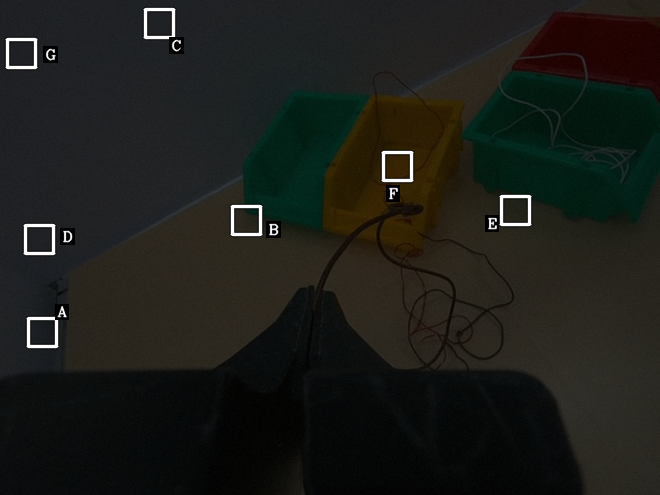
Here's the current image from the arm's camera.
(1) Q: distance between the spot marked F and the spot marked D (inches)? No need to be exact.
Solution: Estimated: 20 in.
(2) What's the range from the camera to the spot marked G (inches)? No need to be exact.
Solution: The depth is 16 in.
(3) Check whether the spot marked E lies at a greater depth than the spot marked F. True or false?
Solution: False
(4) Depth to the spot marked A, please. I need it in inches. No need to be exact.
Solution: I'd estimate 23 in.
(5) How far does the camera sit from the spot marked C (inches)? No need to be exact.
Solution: Its depth is about 17 in.
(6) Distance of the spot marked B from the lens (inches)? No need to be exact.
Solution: 22 in from the camera.
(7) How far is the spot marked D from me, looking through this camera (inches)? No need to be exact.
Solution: I'd estimate 23 in.
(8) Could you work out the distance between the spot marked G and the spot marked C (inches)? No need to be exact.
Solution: Approximately 6 in.
